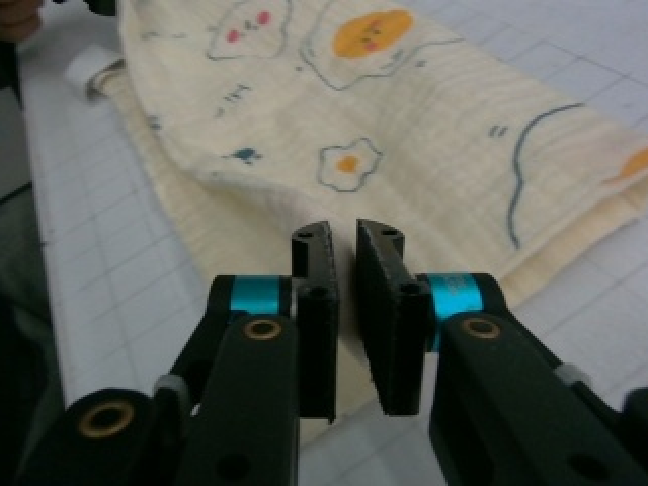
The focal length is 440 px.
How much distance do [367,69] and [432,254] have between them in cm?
10.9

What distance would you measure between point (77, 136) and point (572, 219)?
0.254 meters

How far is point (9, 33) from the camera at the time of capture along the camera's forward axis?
31.6 centimetres

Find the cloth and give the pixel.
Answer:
(347, 304)

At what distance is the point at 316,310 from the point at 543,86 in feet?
0.486

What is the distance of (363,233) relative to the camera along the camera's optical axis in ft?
0.331

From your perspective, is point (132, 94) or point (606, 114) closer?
point (606, 114)

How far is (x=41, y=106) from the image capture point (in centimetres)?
28.6

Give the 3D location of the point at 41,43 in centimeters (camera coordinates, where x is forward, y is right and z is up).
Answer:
(35.4, -23.8, 16.8)

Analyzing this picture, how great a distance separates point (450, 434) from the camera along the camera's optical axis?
0.067 meters

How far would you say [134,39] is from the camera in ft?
0.858

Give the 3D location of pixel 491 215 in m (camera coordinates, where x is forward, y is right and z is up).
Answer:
(0.134, 0.050, 0.008)

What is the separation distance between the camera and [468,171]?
0.509 feet

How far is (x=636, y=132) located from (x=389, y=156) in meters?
0.083

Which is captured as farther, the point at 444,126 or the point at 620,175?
the point at 444,126

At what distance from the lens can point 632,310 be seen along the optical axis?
0.409 feet

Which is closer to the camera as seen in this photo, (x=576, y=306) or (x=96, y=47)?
(x=576, y=306)

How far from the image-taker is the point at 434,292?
0.265 feet
